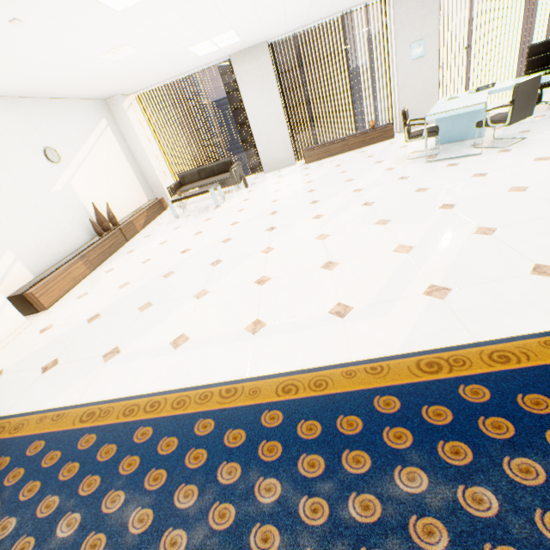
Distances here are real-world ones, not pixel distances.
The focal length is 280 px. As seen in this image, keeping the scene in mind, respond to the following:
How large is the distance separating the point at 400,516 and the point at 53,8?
4.88 metres

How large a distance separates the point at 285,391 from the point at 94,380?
182 cm

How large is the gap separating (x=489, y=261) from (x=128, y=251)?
5817mm

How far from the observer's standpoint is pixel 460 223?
114 inches

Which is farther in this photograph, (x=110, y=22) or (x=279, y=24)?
(x=279, y=24)

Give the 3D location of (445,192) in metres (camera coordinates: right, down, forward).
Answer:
(2.26, -1.10, 3.64)

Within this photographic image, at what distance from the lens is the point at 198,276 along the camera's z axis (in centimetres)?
364

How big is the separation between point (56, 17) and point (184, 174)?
496 centimetres

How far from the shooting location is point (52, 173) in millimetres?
5246

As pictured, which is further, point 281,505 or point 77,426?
point 77,426

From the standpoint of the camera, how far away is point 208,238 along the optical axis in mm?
4836

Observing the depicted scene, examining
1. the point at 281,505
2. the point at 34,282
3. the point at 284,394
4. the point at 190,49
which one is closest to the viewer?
the point at 281,505

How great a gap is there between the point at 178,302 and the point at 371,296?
2130 millimetres

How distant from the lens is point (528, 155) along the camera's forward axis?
3.87 meters

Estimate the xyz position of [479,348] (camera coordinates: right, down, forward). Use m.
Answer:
(1.22, 0.44, 1.64)

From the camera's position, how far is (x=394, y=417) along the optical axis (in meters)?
1.46

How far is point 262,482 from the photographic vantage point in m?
1.38

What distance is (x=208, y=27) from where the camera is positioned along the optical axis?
4.65 metres

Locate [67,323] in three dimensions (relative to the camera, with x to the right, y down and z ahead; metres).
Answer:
(-2.70, 0.63, 3.58)

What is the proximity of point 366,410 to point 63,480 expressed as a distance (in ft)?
6.22

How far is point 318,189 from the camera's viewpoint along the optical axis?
5422 millimetres

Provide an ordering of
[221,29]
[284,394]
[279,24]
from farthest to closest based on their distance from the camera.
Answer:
[279,24] > [221,29] > [284,394]

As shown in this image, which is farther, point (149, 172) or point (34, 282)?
point (149, 172)
